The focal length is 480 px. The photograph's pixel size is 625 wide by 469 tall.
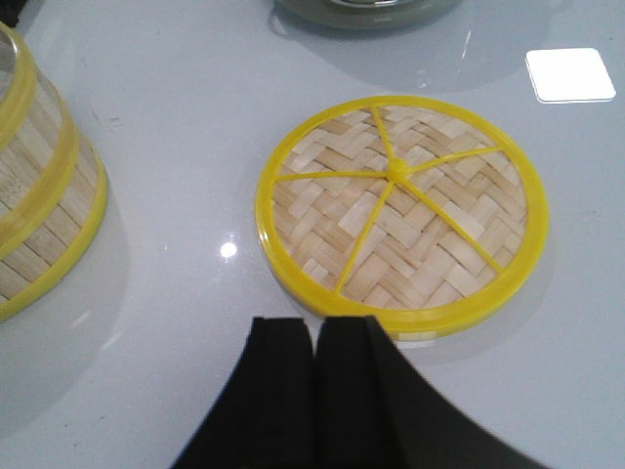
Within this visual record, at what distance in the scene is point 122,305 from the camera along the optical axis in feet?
1.175

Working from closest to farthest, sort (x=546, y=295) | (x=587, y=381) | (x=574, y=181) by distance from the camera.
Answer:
(x=587, y=381) < (x=546, y=295) < (x=574, y=181)

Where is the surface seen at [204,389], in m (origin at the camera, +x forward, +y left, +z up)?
(0.320, 0.069, -0.110)

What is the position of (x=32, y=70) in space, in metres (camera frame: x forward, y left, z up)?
(0.327, 0.187, 0.103)

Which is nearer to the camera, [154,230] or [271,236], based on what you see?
[271,236]

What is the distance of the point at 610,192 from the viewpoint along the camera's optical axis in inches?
14.91

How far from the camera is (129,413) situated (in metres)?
0.315

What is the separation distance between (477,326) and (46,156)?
317mm

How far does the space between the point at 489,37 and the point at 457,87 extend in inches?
3.18

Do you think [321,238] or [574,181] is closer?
[321,238]

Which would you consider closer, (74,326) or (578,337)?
(578,337)

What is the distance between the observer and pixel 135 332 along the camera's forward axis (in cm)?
34.6

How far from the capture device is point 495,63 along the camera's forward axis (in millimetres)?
469

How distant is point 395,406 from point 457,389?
0.252 metres

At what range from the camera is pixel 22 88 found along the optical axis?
1.011 ft

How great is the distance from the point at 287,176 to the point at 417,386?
1.004ft

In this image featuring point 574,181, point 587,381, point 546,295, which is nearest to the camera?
point 587,381

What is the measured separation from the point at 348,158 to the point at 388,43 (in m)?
0.191

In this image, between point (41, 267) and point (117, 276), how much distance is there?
0.052 metres

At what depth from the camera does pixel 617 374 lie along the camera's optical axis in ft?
1.002

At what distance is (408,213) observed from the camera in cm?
33.8

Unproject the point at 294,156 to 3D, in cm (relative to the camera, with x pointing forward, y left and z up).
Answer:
(39.5, 1.2, 5.5)

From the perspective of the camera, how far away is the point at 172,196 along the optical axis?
0.410m
